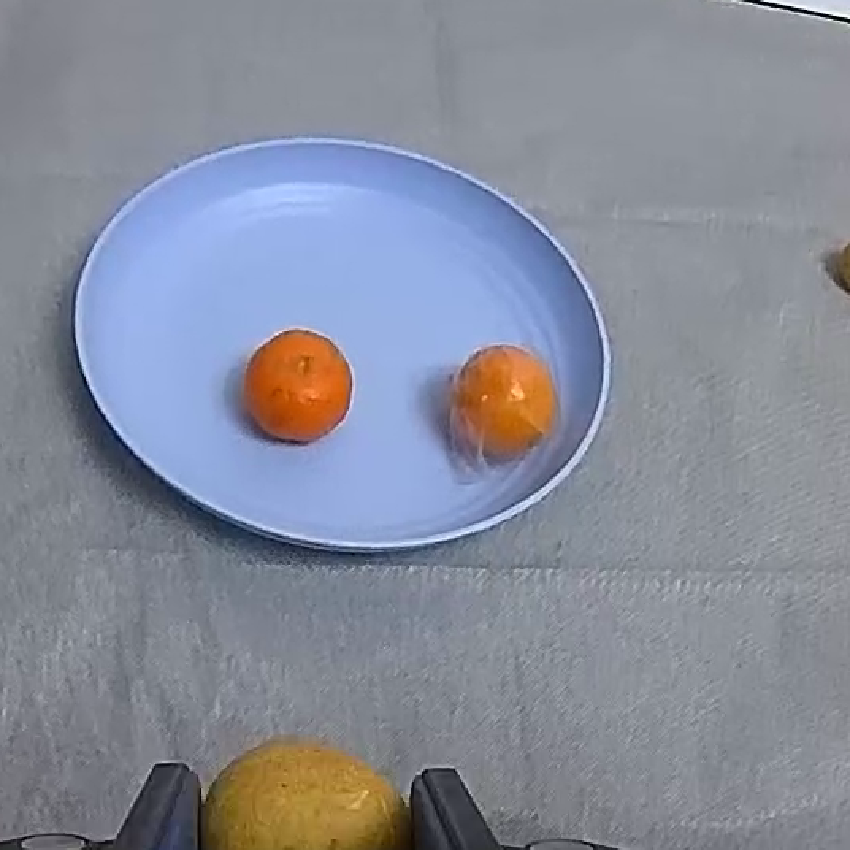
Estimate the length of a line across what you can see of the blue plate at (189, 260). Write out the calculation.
Actual size ~ 19.7 cm
Edge pixels: (71, 323), (610, 368)
Apparent size = sqrt((610 - 71)**2 + (368 - 323)**2) = 541 px
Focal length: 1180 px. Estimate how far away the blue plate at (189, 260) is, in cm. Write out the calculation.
Distance = focal length * actual size / apparent size = 1180 * 19.7 / 541 = 43.0 cm
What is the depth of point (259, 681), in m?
0.371
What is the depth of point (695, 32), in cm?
59.6
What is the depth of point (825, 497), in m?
0.431
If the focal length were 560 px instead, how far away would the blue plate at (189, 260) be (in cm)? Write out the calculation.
Distance = focal length * actual size / apparent size = 560 * 19.7 / 541 = 20.4 cm
